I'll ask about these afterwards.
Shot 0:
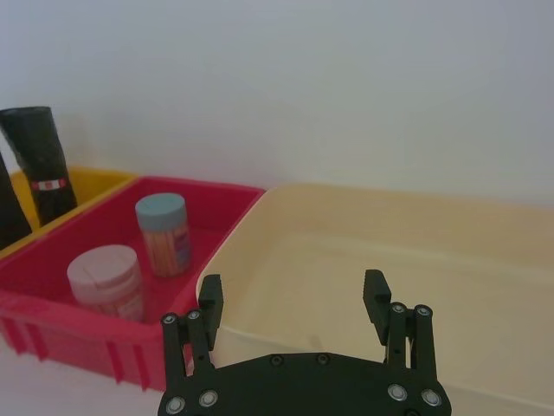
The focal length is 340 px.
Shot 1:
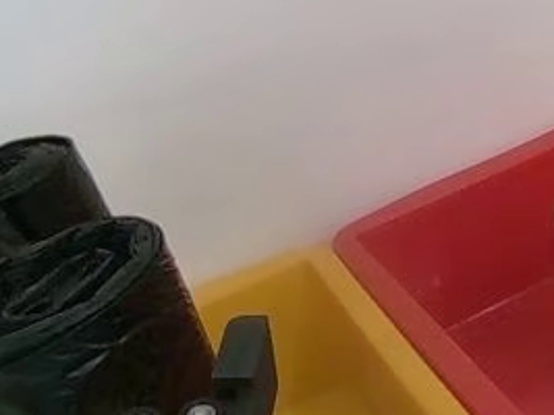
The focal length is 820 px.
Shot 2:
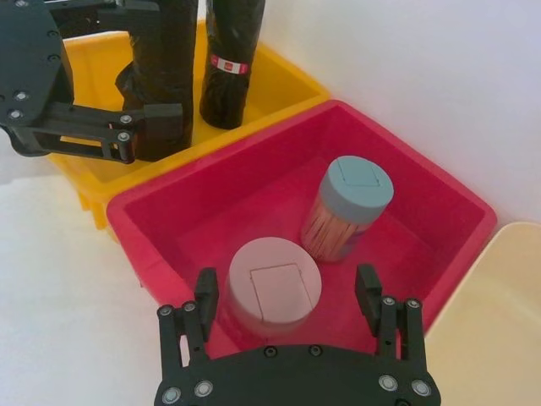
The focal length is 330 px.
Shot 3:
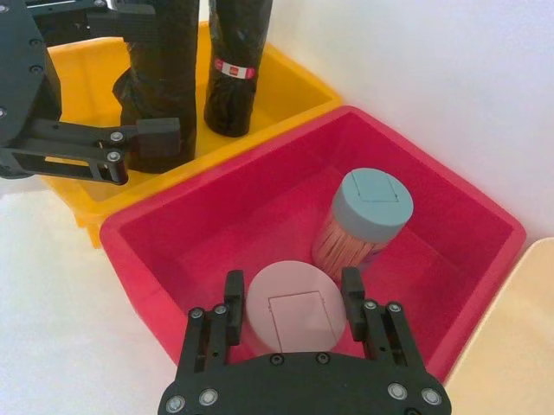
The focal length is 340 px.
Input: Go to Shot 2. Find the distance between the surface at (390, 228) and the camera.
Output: 314 millimetres
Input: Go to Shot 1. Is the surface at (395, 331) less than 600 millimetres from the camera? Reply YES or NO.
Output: YES
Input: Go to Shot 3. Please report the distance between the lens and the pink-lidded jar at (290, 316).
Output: 145 millimetres
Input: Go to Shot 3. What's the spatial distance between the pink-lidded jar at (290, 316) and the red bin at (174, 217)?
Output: 107 millimetres
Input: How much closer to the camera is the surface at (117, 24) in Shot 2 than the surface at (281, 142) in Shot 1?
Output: 163 millimetres
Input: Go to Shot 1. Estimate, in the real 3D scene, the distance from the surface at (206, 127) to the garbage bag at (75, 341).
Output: 183 millimetres
